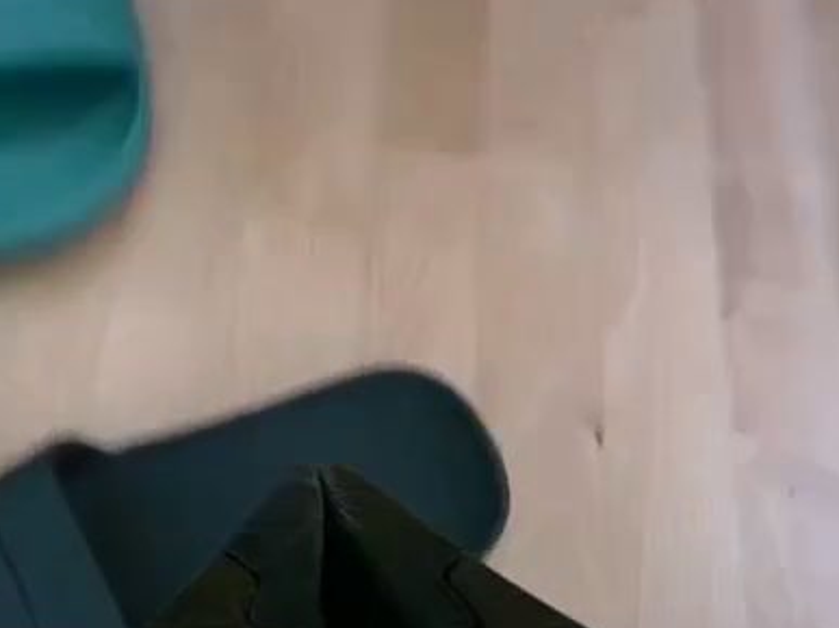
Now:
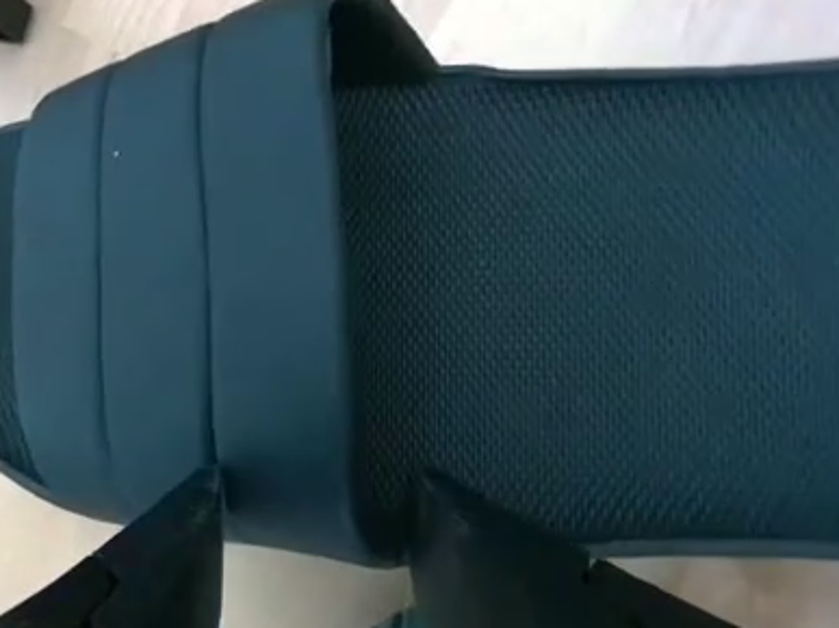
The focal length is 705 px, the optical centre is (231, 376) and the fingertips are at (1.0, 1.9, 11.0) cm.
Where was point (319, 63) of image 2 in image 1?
[56, 484]
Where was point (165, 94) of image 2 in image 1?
out of view
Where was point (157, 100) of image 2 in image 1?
out of view
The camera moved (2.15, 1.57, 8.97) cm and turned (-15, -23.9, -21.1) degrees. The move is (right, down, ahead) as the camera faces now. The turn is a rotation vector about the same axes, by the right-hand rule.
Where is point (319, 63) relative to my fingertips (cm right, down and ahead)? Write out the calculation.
Same point in image 1: (56, 484)
Lens distortion: small
With the camera's turn undone = (56, 484) rotated by (15, 23.9, 21.1) degrees = (357, 284)
Parallax in y = 284 - 63 = 221 px
Pixels from centre = 284 - 376 = -92 px
Depth = (focal length · move down - pixels from centre · move ahead) / parallax = (705 · 1.57 - (-92) · 8.97) / 221 = (1106.85 - (-825.24)) / 221 = 1932.09 / 221 = 8.7 cm
Right of the camera = (x - centre x) · depth / focal length = (319 - 231) · 8.7 / 705 = 1.1 cm
Down from the camera = (y - centre y) · depth / focal length = (63 - 376) · 8.7 / 705 = -3.9 cm
From the fingertips = (right, down, depth) - fingertips = (1.1, -3.9, 8.7) - (1.0, 1.9, 11.0) = (0.1, -5.8, -2.3) cm
If I closed now, would that point be between the fingertips? no
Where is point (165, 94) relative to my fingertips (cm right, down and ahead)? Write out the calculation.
Same point in image 1: out of view, so can't triangulate
Depth by eye ≈ 11.3 cm
Right of the camera = (x - centre x) · depth / focal length = (165 - 231) · 11.3 / 705 = -1.1 cm
Down from the camera = (y - centre y) · depth / focal length = (94 - 376) · 11.3 / 705 = -4.5 cm
From the fingertips = (right, down, depth) - fingertips = (-1.1, -4.5, 11.3) - (1.0, 1.9, 11.0) = (-2.1, -6.4, 0.3) cm
If I closed now, would that point be between the fingertips? no
